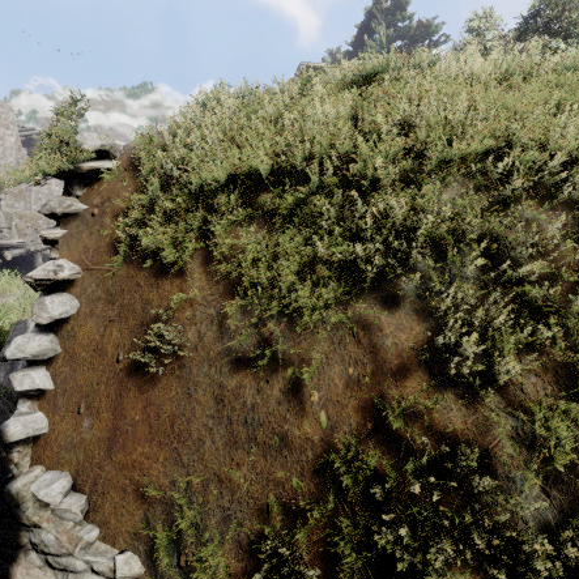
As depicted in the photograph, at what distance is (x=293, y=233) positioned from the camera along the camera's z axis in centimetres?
257

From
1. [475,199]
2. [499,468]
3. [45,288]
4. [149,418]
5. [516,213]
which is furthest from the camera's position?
[45,288]

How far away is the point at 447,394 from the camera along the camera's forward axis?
6.75ft

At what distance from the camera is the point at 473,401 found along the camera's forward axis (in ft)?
6.64

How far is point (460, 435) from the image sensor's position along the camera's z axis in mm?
1975

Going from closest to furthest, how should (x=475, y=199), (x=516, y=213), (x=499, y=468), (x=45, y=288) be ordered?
(x=499, y=468) → (x=516, y=213) → (x=475, y=199) → (x=45, y=288)

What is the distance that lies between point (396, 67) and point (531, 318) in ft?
6.49

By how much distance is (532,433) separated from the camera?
1.93 meters

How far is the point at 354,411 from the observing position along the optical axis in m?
2.19

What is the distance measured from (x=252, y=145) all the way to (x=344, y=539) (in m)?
2.23

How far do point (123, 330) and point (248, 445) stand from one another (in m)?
1.19

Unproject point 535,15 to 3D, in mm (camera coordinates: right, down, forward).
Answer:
(7530, -8470, 12904)

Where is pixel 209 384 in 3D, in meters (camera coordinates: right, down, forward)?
(-0.48, 0.57, 2.51)

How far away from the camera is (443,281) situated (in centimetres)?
223

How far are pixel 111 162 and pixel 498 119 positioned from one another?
2765 mm

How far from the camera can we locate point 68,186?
3.13 meters

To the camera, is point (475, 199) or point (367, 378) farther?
point (475, 199)

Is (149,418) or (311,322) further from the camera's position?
(149,418)

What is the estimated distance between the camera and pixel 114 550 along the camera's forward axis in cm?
253

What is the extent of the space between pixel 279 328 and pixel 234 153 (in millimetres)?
1203

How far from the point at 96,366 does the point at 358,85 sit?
9.32 feet

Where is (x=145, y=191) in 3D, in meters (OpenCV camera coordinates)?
(-1.02, -0.70, 2.88)

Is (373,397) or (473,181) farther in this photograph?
(473,181)
